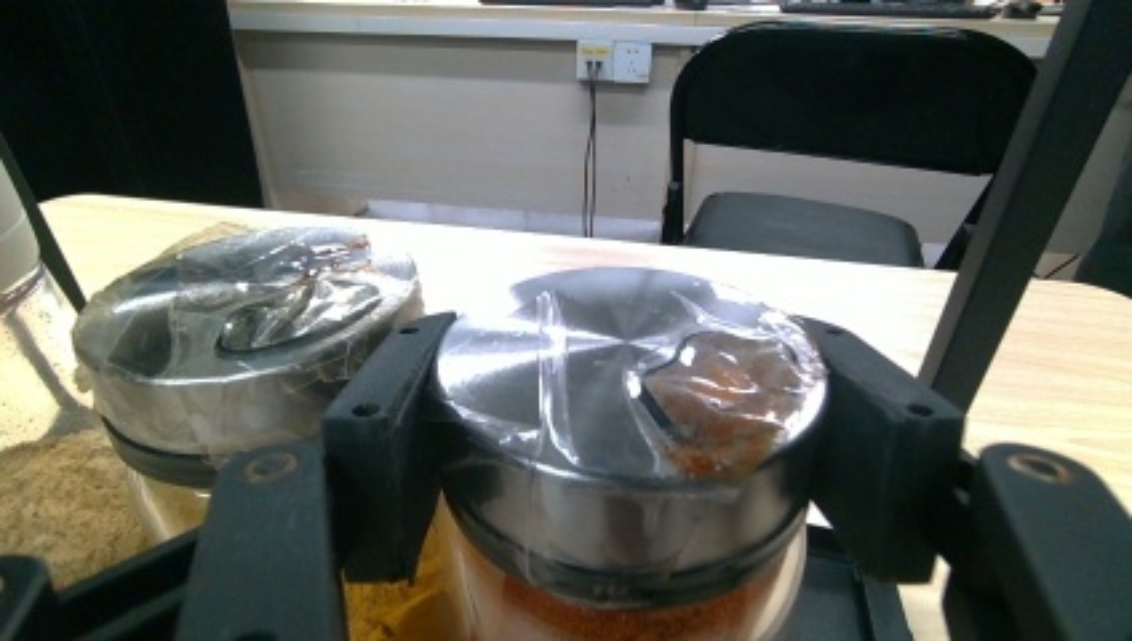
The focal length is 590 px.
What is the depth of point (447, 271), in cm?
43.5
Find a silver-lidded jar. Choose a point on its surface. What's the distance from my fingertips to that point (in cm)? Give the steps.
Where the fingertips would meet: at (609, 355), depth: about 11.2 cm
Silver-lidded jar: at (631, 388), depth: about 7.7 cm
Forward = object depth - fingertip depth = 7.7 - 11.2 = -3.5 cm
Right of the fingertips: about 0.0 cm
Down from the fingertips: about 0.2 cm
Distance = sqrt(forward^2 + right^2 + down^2) = sqrt((-3.5)^2 + 0.0^2 + 0.2^2) = 3.5 cm
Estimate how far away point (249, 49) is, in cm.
157.9
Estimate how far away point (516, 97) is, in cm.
149.5
